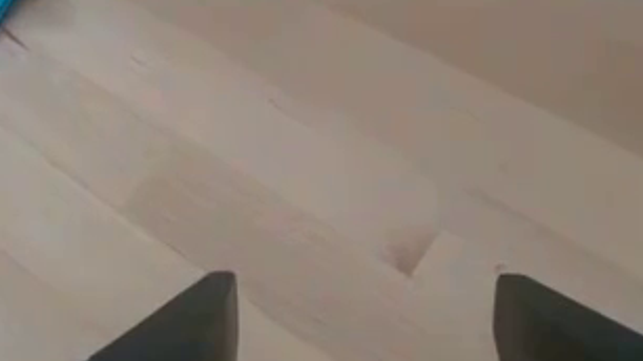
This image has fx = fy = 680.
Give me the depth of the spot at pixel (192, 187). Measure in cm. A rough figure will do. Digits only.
32
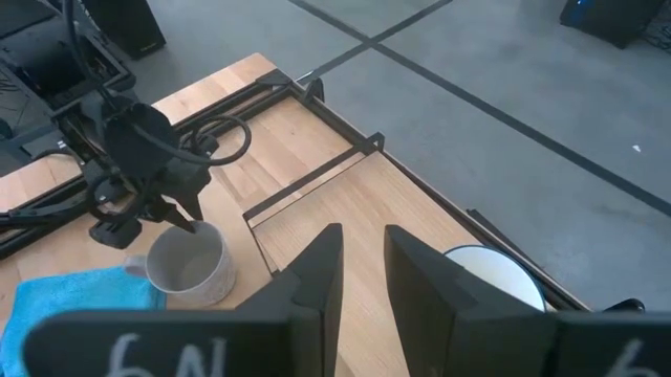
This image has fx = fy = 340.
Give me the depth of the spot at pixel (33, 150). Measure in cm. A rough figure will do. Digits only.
175
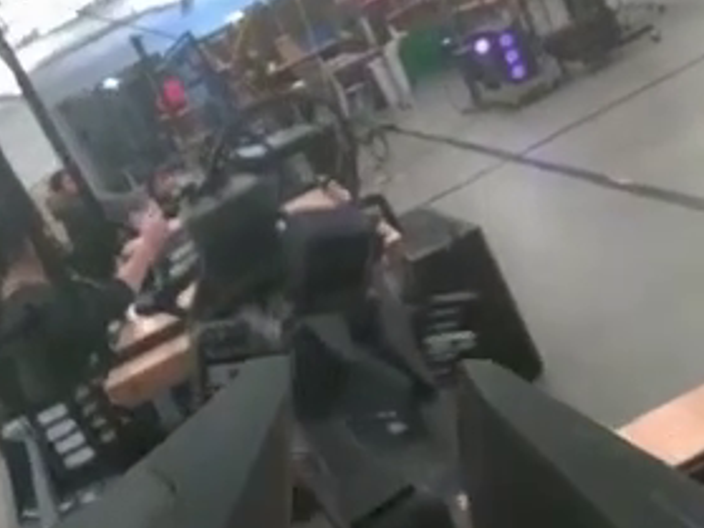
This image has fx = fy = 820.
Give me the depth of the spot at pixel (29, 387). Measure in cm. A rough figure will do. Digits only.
199
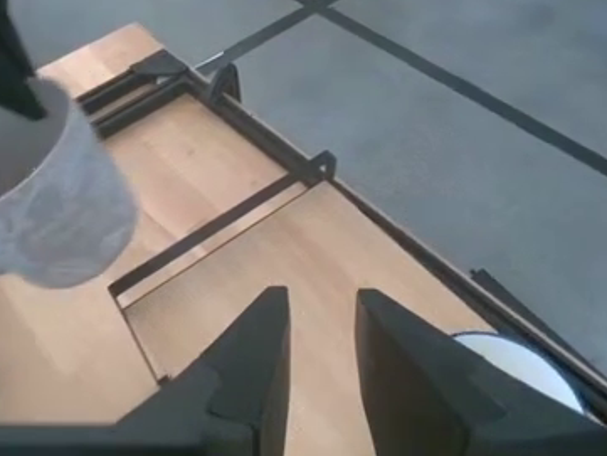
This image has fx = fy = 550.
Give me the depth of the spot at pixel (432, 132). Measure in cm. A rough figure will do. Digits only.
192
